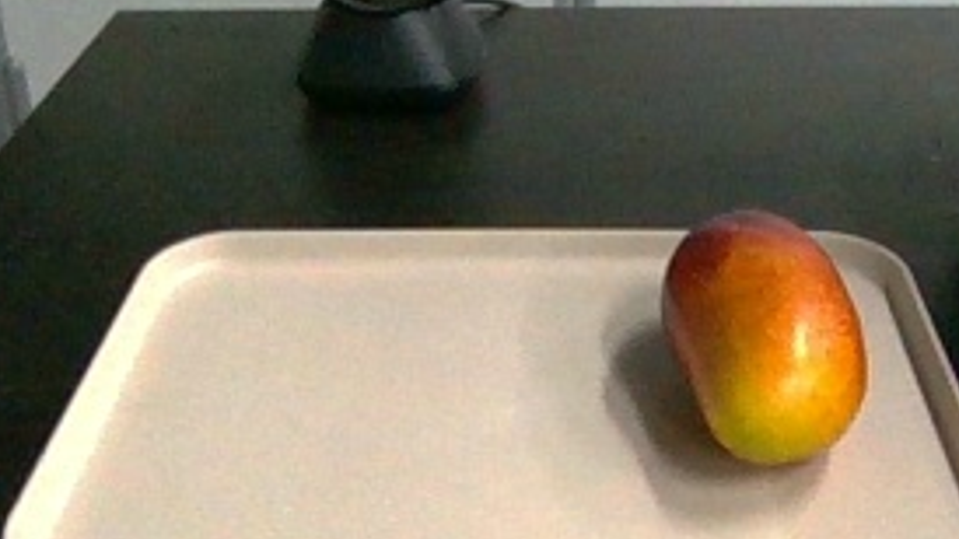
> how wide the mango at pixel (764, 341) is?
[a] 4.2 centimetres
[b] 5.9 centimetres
[b] 5.9 centimetres
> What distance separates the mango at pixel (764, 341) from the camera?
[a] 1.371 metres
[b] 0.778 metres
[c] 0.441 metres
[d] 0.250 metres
[c] 0.441 metres
